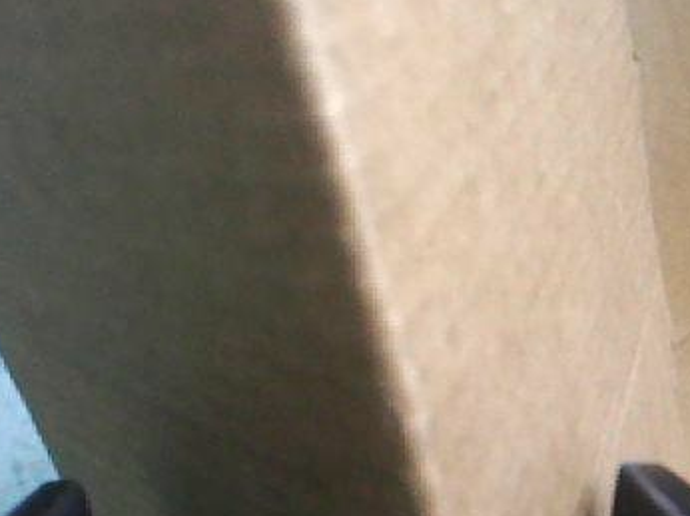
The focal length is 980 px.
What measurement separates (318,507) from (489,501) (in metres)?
0.016

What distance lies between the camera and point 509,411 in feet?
0.326

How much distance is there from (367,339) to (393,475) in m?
0.013

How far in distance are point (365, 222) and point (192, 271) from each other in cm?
2.3

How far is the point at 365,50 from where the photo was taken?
7.7 cm

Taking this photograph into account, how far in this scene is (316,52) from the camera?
0.233 ft

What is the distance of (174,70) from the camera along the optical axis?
0.261 ft

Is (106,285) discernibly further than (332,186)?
Yes

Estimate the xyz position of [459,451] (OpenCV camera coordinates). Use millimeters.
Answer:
(10, 17, 88)

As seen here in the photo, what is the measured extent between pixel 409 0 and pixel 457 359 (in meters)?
0.032

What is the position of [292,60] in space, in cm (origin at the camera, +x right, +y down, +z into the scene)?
(-0.4, -1.4, 7.1)

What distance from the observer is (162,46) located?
3.13 inches

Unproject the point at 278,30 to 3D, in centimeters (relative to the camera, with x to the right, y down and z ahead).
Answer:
(-0.5, -1.6, 7.0)

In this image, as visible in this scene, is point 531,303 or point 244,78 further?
point 531,303

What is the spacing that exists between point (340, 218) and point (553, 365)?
0.155 ft

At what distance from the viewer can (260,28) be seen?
0.233 ft

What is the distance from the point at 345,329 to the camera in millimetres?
79

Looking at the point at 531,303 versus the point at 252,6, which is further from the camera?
the point at 531,303

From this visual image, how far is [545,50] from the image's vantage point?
11.5cm

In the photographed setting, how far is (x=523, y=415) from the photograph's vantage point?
0.103m
